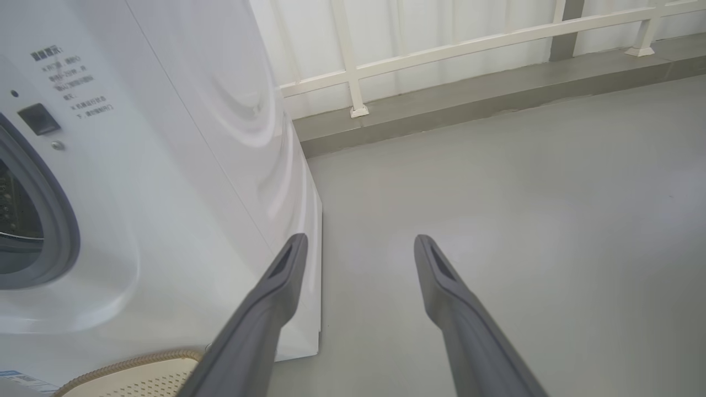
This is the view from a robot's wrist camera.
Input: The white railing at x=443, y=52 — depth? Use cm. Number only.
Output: 100.2
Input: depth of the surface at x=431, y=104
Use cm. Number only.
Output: 104.1
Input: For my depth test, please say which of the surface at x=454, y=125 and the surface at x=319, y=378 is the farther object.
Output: surface at x=454, y=125
